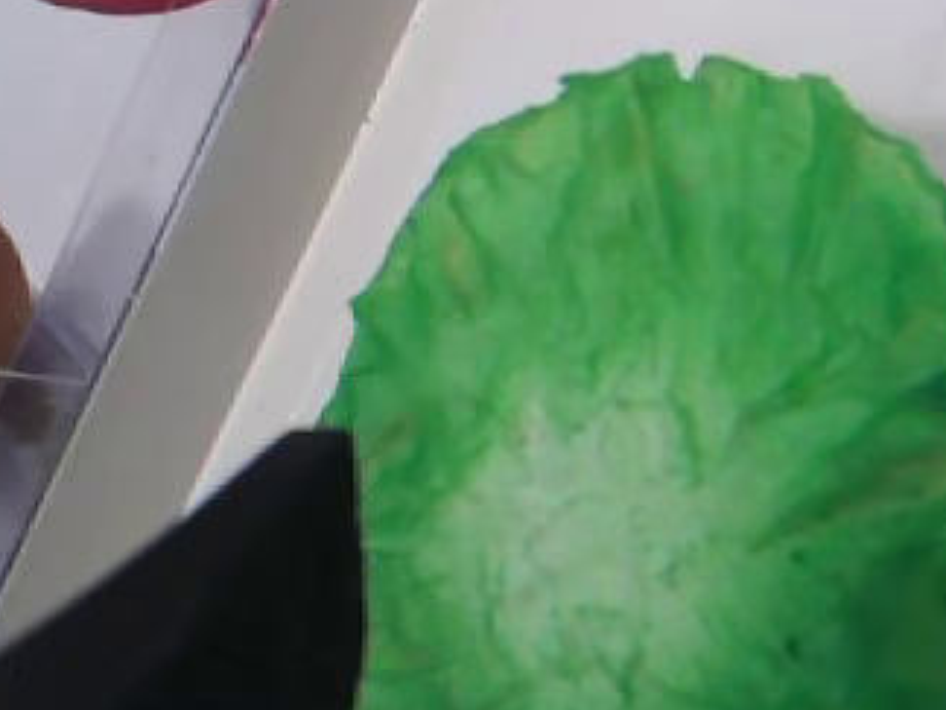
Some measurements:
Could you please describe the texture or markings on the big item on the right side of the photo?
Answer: Wrinkled, with vein-like creases
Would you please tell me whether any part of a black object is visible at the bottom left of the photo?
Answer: Yes, it is.
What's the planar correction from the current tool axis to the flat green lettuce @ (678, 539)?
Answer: right 0.2 centimeters / down 3.7 centimeters
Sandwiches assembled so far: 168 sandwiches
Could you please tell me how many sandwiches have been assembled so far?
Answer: 168 sandwiches
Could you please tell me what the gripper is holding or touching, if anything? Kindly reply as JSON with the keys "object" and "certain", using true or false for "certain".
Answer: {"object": "lettuce", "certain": false}
